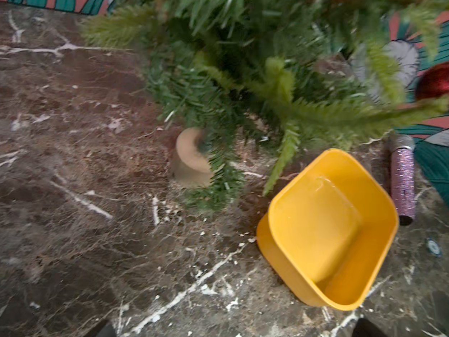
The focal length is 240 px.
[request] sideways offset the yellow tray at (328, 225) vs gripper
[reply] 16.7 cm to the right
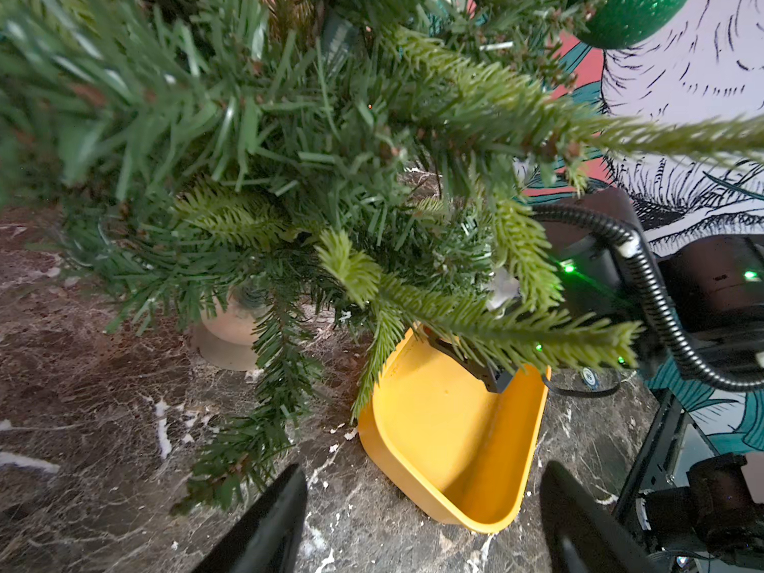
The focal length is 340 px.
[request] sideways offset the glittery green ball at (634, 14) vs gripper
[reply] 9.3 cm to the right
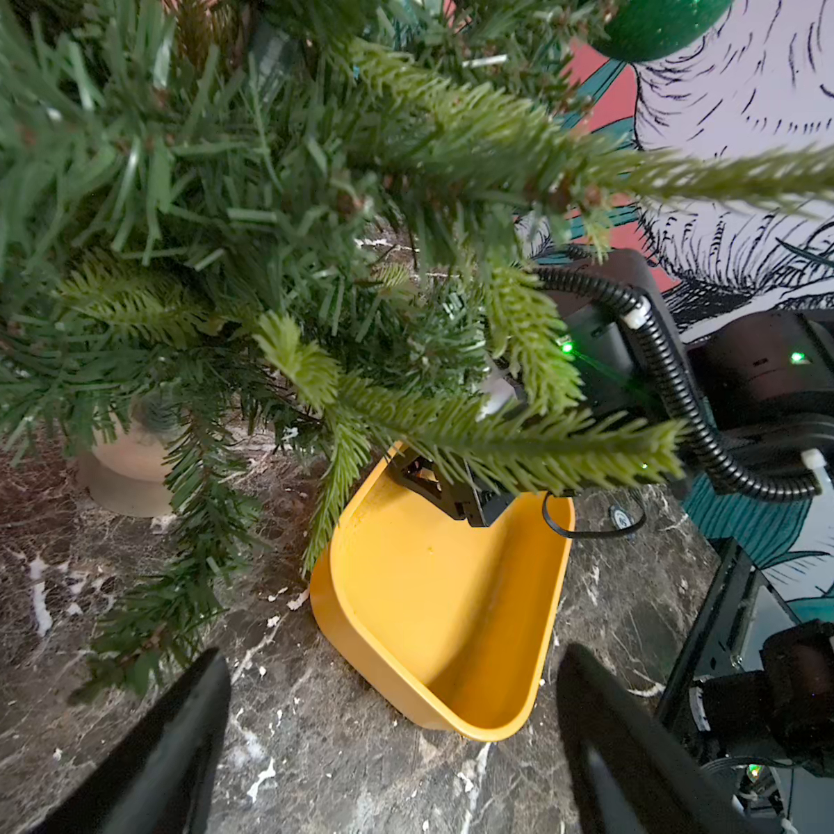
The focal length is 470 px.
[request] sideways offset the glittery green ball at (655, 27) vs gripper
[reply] 8.6 cm to the right
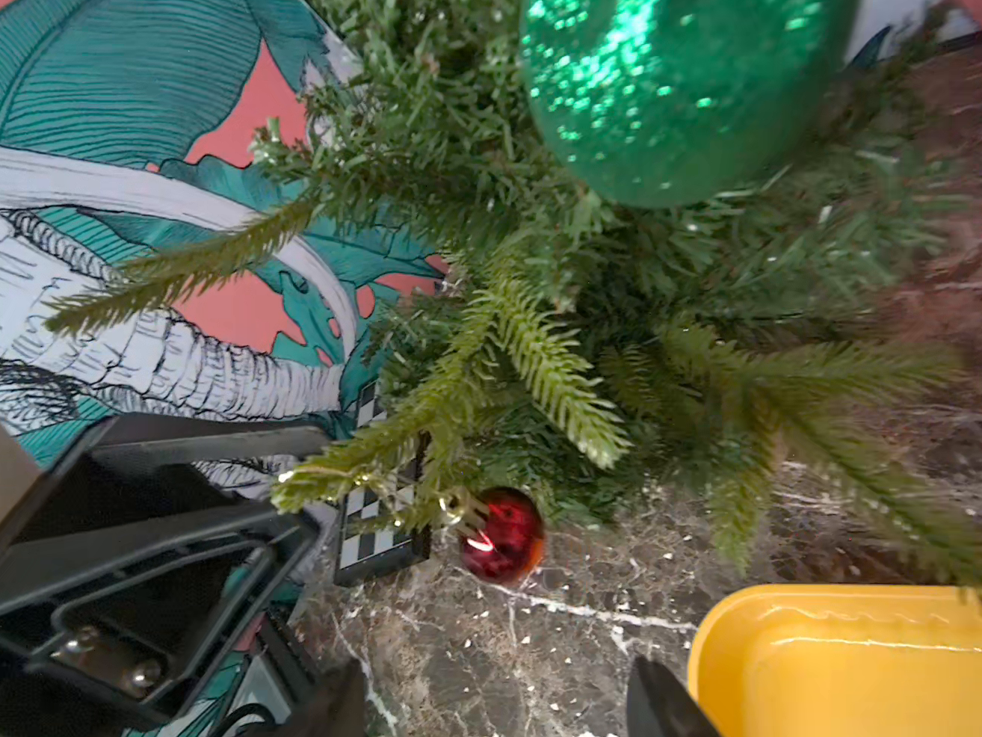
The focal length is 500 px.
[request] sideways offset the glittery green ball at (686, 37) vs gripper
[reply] 2.9 cm to the right
